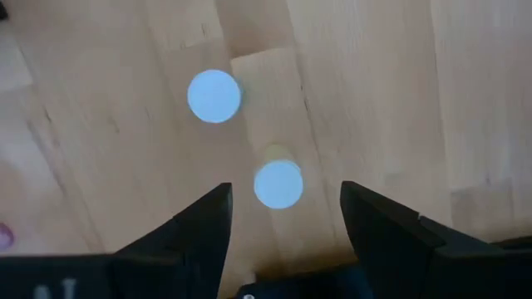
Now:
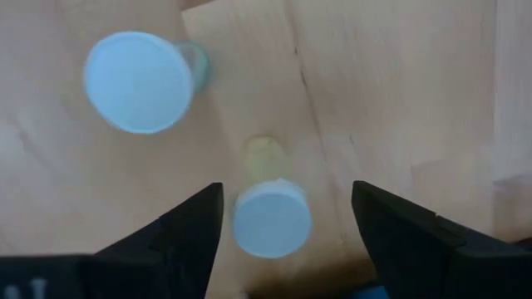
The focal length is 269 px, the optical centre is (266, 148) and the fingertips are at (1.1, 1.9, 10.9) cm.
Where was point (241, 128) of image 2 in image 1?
[262, 136]
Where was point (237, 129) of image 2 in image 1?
[258, 137]
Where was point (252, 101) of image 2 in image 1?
[270, 119]
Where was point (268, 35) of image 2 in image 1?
[284, 76]
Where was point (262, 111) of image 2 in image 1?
[277, 126]
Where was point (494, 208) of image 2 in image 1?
[452, 212]
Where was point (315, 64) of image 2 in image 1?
[315, 97]
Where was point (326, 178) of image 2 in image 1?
[320, 177]
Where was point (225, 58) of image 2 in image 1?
[255, 89]
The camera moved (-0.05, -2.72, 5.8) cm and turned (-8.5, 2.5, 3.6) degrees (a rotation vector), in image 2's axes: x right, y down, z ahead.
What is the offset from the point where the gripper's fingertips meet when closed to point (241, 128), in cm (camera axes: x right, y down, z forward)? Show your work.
Same point in image 1: (262, 136)
Lens distortion: small
Without the rotation = (262, 136) rotated by (8.5, -2.5, -3.6) degrees = (248, 96)
Parallax in y = 96 - 128 = -32 px
Pixels from centre = 96 - 148 = -52 px
Depth = (focal length * move down - pixels from centre * move ahead) / parallax = (269 * (-2.72) - (-52) * 5.8) / (-32) = (-731.68 - (-301.6)) / (-32) = -430.08 / (-32) = 13.4 cm
Right of the camera = (x - centre x) * depth / focal length = (241 - 266) * 13.4 / 269 = -1.2 cm
Down from the camera = (y - centre y) * depth / focal length = (128 - 148) * 13.4 / 269 = -1.0 cm
Offset = (right, down, depth) - fingertips = (-1.2, -1.0, 13.4) - (1.1, 1.9, 10.9) = (-2.3, -2.9, 2.5) cm
Between the fingers? no
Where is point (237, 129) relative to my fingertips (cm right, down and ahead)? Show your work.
Same point in image 1: (258, 137)
Lens distortion: small
Without the rotation = (258, 137) rotated by (8.5, -2.5, -3.6) degrees = (244, 97)
Parallax in y = 97 - 129 = -32 px
Pixels from centre = 97 - 148 = -51 px
Depth = (focal length * move down - pixels from centre * move ahead) / parallax = (269 * (-2.72) - (-51) * 5.8) / (-32) = (-731.68 - (-295.8)) / (-32) = -435.88 / (-32) = 13.6 cm
Right of the camera = (x - centre x) * depth / focal length = (237 - 266) * 13.6 / 269 = -1.5 cm
Down from the camera = (y - centre y) * depth / focal length = (129 - 148) * 13.6 / 269 = -1.0 cm
Offset = (right, down, depth) - fingertips = (-1.5, -1.0, 13.6) - (1.1, 1.9, 10.9) = (-2.6, -2.9, 2.7) cm
Between the fingers? no
